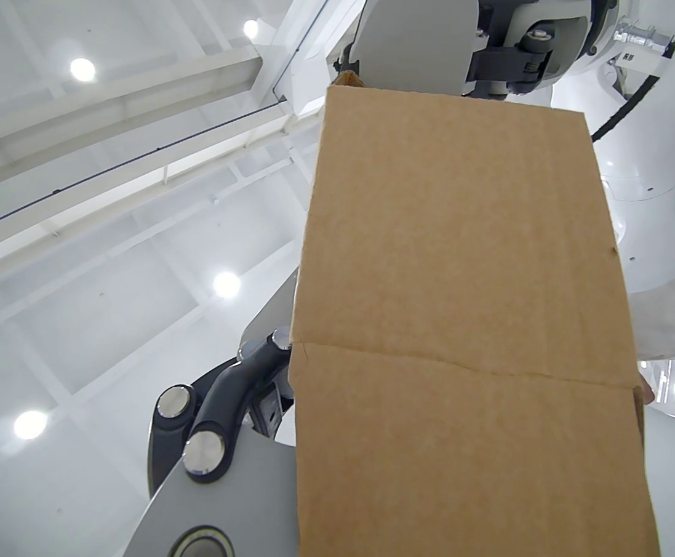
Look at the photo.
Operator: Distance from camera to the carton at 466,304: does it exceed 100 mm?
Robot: No
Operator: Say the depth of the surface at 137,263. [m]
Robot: About 3.469 m
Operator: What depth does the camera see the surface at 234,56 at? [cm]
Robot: About 337.2 cm
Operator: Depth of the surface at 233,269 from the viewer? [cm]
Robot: About 390.2 cm
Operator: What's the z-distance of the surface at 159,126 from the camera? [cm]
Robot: About 341.2 cm
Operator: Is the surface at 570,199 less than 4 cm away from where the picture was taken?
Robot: No
